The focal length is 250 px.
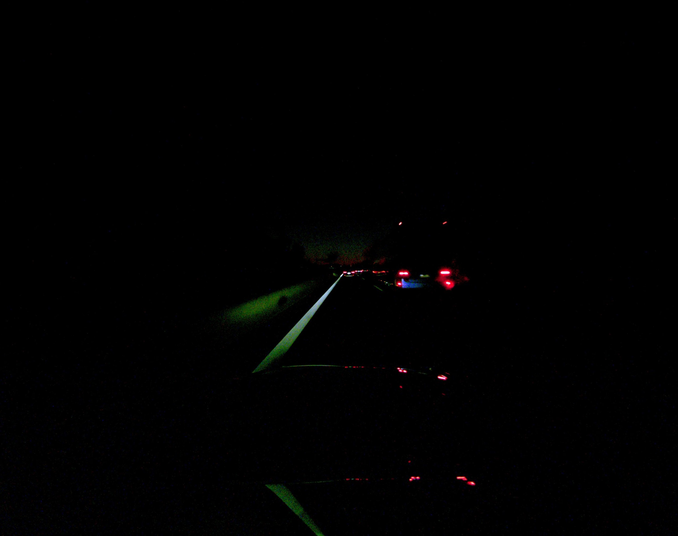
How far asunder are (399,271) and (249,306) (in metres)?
8.47

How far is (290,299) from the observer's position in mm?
11019

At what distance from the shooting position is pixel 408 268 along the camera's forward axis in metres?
11.9

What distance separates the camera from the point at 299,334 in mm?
5766

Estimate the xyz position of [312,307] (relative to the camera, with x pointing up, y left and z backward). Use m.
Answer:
(-1.56, 1.19, -9.82)

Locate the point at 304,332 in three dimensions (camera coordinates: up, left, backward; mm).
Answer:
(-1529, 917, -5934)

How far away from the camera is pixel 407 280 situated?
11.9 m

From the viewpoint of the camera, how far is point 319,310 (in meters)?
8.98

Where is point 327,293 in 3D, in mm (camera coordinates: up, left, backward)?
(-1596, 974, -15265)

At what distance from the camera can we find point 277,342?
5100mm

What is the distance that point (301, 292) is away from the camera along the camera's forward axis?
44.8ft

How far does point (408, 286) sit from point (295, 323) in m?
6.65

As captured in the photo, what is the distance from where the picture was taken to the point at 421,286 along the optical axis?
11.9 meters

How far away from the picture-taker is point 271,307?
8.39 m
